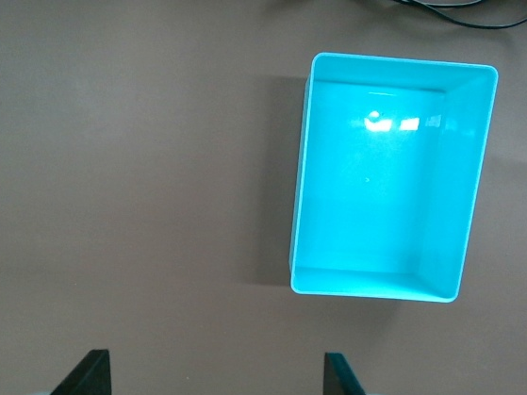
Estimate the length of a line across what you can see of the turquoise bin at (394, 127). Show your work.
Physical size ≈ 31.7 cm
Edges: (381, 297), (403, 59)
Size in the image = √((403 - 381)² + (297 - 59)²) = 239 px
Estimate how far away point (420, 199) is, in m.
0.59
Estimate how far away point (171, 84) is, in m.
0.56
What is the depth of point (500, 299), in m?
0.62
